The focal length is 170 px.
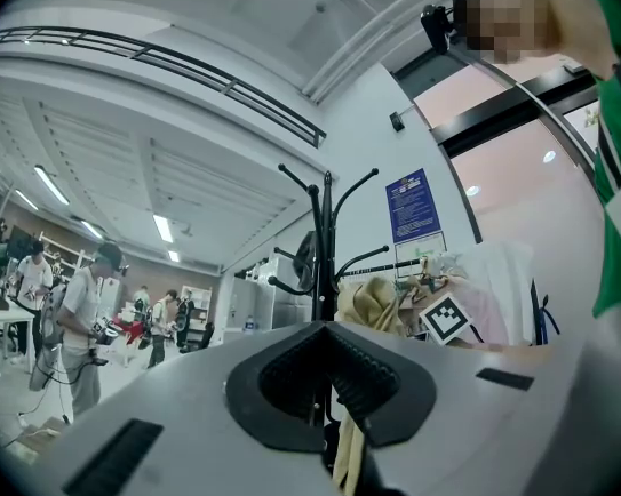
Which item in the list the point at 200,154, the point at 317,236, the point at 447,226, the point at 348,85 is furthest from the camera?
the point at 348,85

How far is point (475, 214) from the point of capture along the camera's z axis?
0.90 meters

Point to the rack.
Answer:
(326,245)

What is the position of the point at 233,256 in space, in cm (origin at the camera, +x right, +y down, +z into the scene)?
(-202.8, 23.9, 439.5)

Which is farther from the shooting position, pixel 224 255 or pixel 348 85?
pixel 224 255

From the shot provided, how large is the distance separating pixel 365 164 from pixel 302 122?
1321mm

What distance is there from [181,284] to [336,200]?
16.870 feet

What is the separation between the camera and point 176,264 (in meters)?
4.44

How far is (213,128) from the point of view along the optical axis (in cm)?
107.5

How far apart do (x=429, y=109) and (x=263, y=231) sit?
9.584 ft

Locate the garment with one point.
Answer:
(369, 300)

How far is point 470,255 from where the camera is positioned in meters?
0.54

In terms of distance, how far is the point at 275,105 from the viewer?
1.83 meters

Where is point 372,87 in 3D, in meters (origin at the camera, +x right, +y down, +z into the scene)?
(0.771, -2.055, 1.613)

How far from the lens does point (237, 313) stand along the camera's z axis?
131.0cm

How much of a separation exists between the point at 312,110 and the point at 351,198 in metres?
2.26

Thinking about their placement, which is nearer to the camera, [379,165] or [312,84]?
[379,165]

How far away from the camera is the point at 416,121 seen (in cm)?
102.6

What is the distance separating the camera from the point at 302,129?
2021 millimetres
